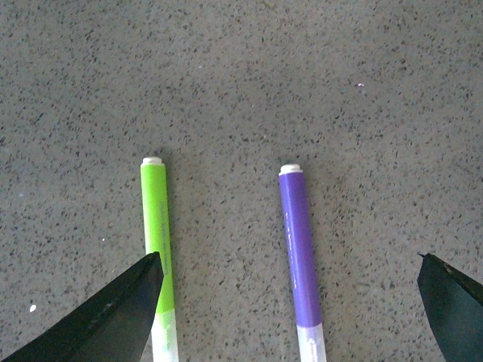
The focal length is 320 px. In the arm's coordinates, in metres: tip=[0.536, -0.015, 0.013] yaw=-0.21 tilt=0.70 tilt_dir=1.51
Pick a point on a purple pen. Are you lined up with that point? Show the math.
Purple pen: pixel (312, 357)
Spot straight below the gripper: (289, 261)
Gap right in the picture: about 0.013 m
Gap up in the picture: about -0.053 m
Picture right, in the arm's axes = (cos(yaw), sin(yaw)) = (cos(-0.21), sin(-0.21)) = (0.978, -0.208)
Picture up, in the arm's axes = (-sin(yaw), cos(yaw)) = (0.208, 0.978)
Move = gap right * picture right + gap up * picture up = 0.013 * (0.978, -0.208) + (-0.053) * (0.208, 0.978) = (0.002, -0.055) m
Goal = tip + move = (0.536, -0.015) + (0.002, -0.055) = (0.538, -0.070) m
Distance to move = sqrt(0.002^2 + (-0.055)^2) = 0.055 m
Lined up (within 0.02 m)? 0.055 >= 0.02, so no
